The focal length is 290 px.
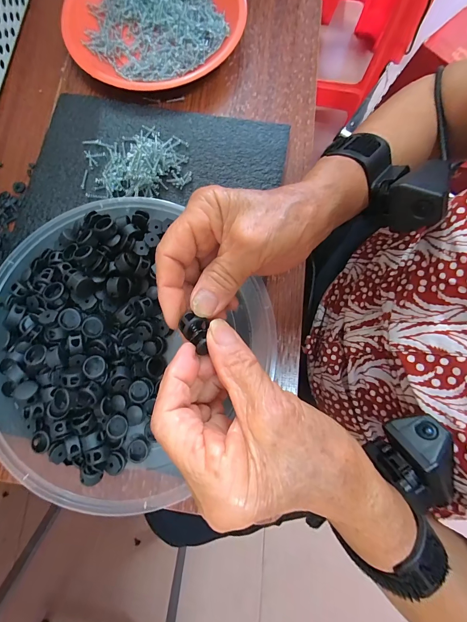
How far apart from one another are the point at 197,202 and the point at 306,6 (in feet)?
1.119

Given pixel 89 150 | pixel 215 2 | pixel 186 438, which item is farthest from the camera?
pixel 215 2

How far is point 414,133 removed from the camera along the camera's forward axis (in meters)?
0.229

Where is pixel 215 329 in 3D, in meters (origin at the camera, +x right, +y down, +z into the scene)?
(-0.013, 0.010, 0.167)

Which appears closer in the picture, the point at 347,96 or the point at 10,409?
the point at 10,409

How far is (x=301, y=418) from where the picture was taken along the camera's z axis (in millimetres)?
143

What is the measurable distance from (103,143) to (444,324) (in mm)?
341

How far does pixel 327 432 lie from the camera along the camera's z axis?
148mm

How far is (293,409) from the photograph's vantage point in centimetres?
14.3

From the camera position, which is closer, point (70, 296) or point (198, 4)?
point (70, 296)

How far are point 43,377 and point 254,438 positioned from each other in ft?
0.581

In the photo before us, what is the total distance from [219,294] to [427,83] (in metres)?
0.265

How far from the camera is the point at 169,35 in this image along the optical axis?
28.0cm

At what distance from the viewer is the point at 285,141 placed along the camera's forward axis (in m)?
0.281

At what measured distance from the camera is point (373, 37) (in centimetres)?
91.4

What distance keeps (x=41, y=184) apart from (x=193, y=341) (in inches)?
9.36

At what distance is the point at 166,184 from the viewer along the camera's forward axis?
0.880 feet

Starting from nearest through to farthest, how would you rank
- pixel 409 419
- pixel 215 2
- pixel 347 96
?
pixel 409 419, pixel 215 2, pixel 347 96

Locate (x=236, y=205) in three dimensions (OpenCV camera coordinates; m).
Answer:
(0.000, -0.063, 0.163)

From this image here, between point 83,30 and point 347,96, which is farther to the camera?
point 347,96

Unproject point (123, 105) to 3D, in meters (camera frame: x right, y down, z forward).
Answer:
(-0.120, -0.221, 0.274)

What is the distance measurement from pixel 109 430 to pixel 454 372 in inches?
9.98

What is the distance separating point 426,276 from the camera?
24.2cm
